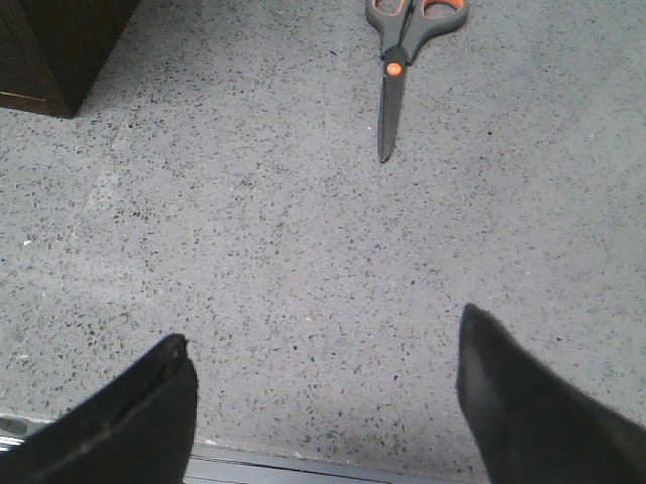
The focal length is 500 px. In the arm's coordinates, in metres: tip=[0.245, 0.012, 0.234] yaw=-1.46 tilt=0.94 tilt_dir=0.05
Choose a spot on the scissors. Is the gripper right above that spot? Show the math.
Scissors: at (403, 61)
Spot straight below the gripper: (309, 459)
Error right in the image ≈ 0.066 m
Error up in the image ≈ 0.257 m
Image right, in the arm's axes = (cos(yaw), sin(yaw)) = (cos(-1.46), sin(-1.46)) = (0.111, -0.994)
Image up, in the arm's axes = (-sin(yaw), cos(yaw)) = (0.994, 0.111)
Move = error right * image right + error up * image up = 0.066 * (0.111, -0.994) + 0.257 * (0.994, 0.111) = (0.263, -0.037) m
Goal = tip + move = (0.245, 0.012) + (0.263, -0.037) = (0.508, -0.025) m
Length of the move = sqrt(0.263^2 + (-0.037)^2) = 0.266 m
Lined up (within 0.02 m)? 0.266 >= 0.02, so no
